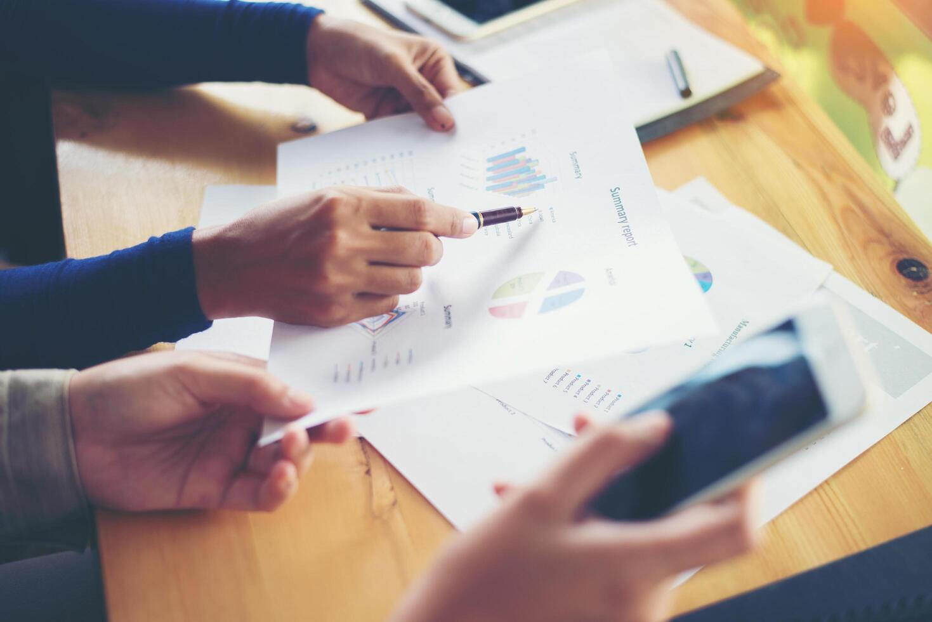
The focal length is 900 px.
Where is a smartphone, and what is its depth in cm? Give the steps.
Position in the image: (745, 412)
Edges: (605, 516), (851, 339)
Span in pixels = √((851 − 605)² + (516 − 339)²) = 303 px
True span ≈ 13.9 cm
Distance = focal length × true span / span in pixels = 900 × 13.9 / 303 = 41.3 cm
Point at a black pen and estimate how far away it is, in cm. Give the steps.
Position in the image: (502, 216)
Edges: (475, 219), (536, 210)
Span in pixels = √((536 − 475)² + (219 − 210)²) = 62 px
True span ≈ 3.9 cm
Distance = focal length × true span / span in pixels = 900 × 3.9 / 62 = 56.6 cm
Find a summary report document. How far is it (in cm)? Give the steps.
Position in the image: (500, 268)
Edges: (272, 357), (649, 174)
Span in pixels = √((649 − 272)² + (357 − 174)²) = 419 px
True span ≈ 26.4 cm
Distance = focal length × true span / span in pixels = 900 × 26.4 / 419 = 56.7 cm
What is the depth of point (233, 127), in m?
0.742
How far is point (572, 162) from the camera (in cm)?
61.3
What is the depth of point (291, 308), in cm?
54.5
